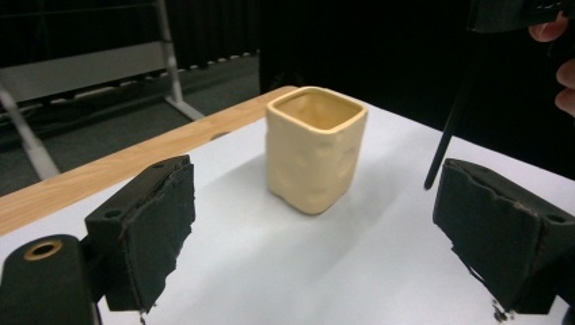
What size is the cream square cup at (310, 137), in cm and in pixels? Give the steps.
Physical span ≈ 13.5 cm
Edges: (296, 208), (321, 89)
Apparent span = √((321 − 296)² + (208 − 89)²) = 122 px
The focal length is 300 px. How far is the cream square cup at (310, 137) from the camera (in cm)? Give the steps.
Depth = focal length × physical span ÷ apparent span = 300 × 13.5 ÷ 122 = 33.2 cm
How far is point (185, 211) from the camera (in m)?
0.09
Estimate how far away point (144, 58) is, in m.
1.59
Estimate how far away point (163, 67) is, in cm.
170.1
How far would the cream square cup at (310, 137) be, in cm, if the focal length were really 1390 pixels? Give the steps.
Depth = focal length × physical span ÷ apparent span = 1390 × 13.5 ÷ 122 = 153.8 cm
